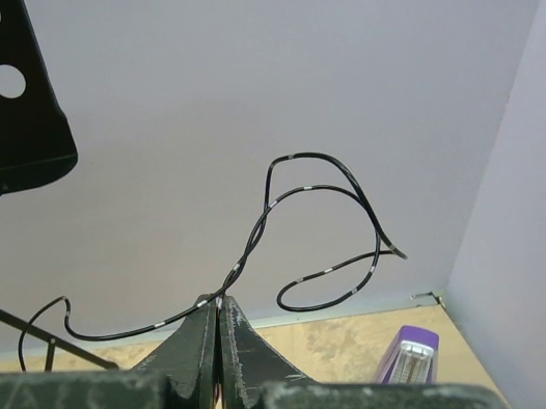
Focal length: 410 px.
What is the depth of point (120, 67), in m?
0.485
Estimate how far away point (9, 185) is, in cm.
30.6
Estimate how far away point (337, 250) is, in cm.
67.8
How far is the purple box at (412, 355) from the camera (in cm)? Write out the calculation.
Real size ≈ 5.6 cm
Edges: (385, 353), (437, 358)
Size in the image = √((437 − 385)² + (358 − 353)²) = 52 px
Depth = focal length × real size / size in the image = 410 × 5.6 / 52 = 44.2 cm
